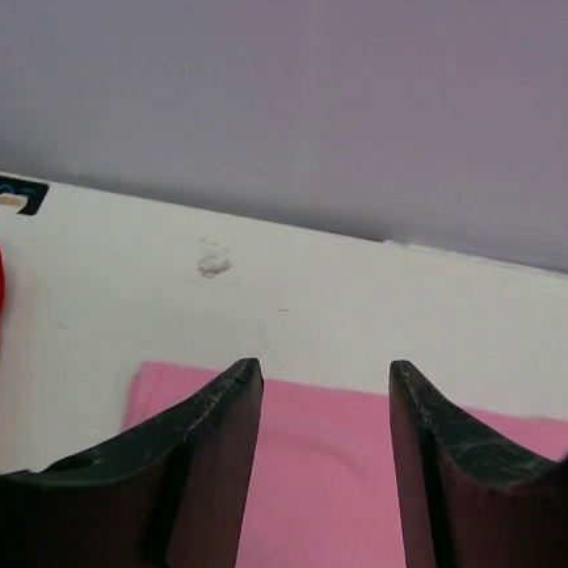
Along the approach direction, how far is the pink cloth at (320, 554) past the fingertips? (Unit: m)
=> 0.008m ahead.
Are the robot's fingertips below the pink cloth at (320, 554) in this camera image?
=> No.
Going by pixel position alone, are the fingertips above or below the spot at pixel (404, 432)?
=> The fingertips appear above the spot at pixel (404, 432) in the shot.
